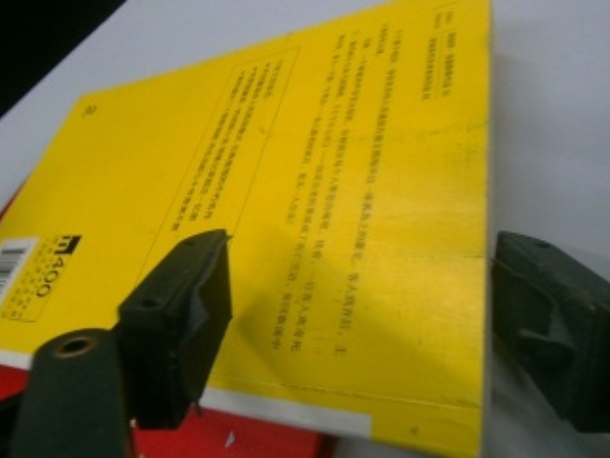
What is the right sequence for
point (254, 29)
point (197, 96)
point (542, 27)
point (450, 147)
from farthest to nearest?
point (254, 29) → point (197, 96) → point (542, 27) → point (450, 147)

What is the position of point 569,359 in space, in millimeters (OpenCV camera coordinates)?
(44, 22, 66)

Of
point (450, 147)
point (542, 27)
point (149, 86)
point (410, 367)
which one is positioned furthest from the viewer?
point (149, 86)

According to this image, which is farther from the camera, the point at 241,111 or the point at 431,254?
the point at 241,111

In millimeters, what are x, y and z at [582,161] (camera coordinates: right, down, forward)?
(82, -20, 119)

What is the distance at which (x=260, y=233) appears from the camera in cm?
11.4

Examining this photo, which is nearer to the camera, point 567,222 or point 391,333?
point 391,333

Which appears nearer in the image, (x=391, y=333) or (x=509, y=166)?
(x=391, y=333)

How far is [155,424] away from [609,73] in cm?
16.2

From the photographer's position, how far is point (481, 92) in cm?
10.1

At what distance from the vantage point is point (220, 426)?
0.117m

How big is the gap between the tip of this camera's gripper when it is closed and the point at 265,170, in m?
0.042

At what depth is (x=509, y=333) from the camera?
83mm

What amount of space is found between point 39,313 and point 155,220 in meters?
0.054

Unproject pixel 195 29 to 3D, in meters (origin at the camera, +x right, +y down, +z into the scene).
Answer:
(-0.079, -0.144, 0.301)

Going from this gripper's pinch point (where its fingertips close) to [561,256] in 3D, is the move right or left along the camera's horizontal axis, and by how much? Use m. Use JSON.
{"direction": "right", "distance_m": 0.035}

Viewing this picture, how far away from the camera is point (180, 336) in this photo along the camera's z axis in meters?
0.070

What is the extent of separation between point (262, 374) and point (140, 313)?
0.034 meters

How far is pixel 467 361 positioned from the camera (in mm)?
72

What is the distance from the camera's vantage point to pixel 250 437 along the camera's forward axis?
9.7cm

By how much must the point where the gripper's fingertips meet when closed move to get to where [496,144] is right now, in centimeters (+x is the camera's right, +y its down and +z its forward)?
(5.0, -3.5, 2.3)

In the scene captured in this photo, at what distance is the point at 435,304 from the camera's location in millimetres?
80

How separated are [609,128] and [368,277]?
0.305 ft

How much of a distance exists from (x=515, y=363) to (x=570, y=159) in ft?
0.224

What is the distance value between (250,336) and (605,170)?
0.108 meters

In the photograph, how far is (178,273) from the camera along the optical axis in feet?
0.255

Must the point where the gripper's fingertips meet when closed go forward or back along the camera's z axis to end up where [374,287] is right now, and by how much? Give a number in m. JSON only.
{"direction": "back", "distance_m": 0.024}
